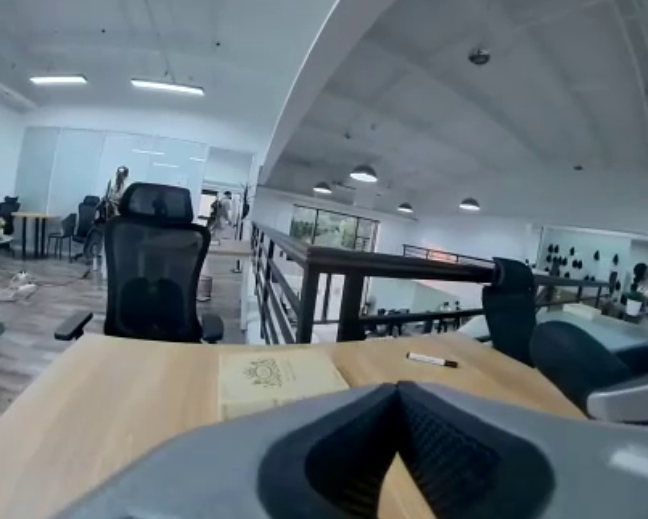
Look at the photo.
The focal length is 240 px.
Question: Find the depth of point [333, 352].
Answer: Roughly 2.1 feet.

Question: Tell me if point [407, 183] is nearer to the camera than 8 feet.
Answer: No.

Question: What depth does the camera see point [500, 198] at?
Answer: Estimated at 16.1 feet.

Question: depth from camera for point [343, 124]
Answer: 15.9 feet from the camera.

